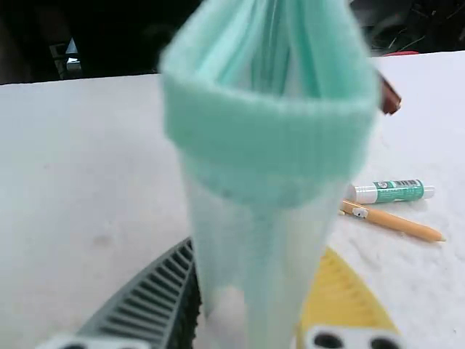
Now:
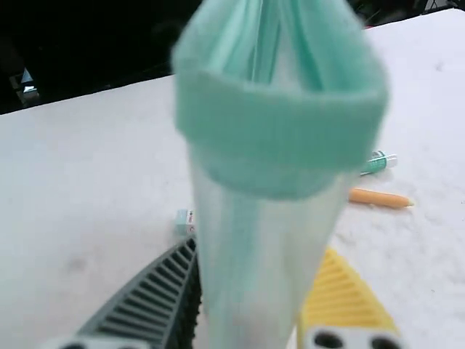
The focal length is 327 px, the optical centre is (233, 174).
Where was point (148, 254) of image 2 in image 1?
[173, 241]
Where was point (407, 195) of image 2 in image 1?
[440, 230]
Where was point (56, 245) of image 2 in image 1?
[85, 216]
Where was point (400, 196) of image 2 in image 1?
[431, 228]
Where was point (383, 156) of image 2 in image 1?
[421, 186]
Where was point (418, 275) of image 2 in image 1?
[441, 312]
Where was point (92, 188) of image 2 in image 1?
[126, 167]
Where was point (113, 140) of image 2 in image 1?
[152, 124]
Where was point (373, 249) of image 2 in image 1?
[398, 277]
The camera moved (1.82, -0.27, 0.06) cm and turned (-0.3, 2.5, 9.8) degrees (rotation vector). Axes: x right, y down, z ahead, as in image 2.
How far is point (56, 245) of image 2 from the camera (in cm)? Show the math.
In image 1: (85, 216)
Lens distortion: small
With the camera's turn undone = (85, 216) rotated by (0.3, -2.5, -9.8) degrees = (77, 241)
Parallax in x = 77 - 56 = 21 px
Pixels from centre = 77 - 233 = -156 px
Depth = (focal length · move right - pixels from centre · move ahead) / parallax = (327 · 1.82 - (-156) · 0.06) / 21 = (595.14 - (-9.36)) / 21 = 604.5 / 21 = 28.8 cm
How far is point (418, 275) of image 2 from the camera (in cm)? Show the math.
In image 1: (441, 312)
Lens distortion: small
With the camera's turn undone = (441, 312) rotated by (0.3, -2.5, -9.8) degrees = (441, 271)
Parallax in x = 441 - 418 = 23 px
Pixels from centre = 441 - 233 = 208 px
Depth = (focal length · move right - pixels from centre · move ahead) / parallax = (327 · 1.82 - 208 · 0.06) / 23 = (595.14 - 12.48) / 23 = 582.66 / 23 = 25.3 cm
